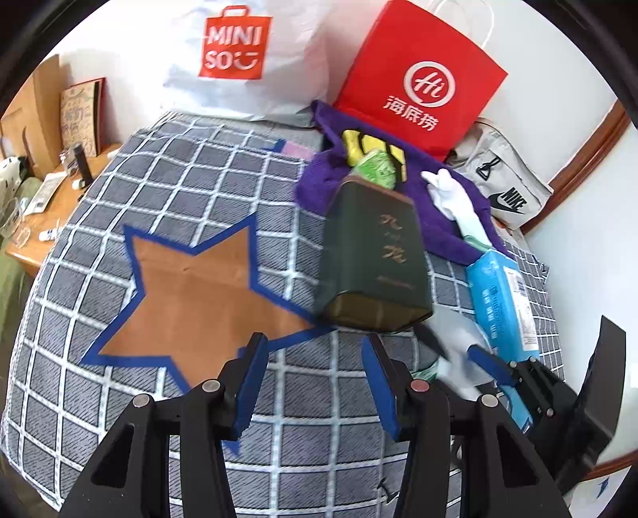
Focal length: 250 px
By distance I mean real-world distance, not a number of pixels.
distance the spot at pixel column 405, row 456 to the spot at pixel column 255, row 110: 16.8 in
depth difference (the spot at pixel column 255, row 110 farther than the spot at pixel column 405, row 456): 4.3 in
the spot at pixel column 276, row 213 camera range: 9.1 in
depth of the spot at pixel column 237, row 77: 8.3 in
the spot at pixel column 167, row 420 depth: 2.4 in
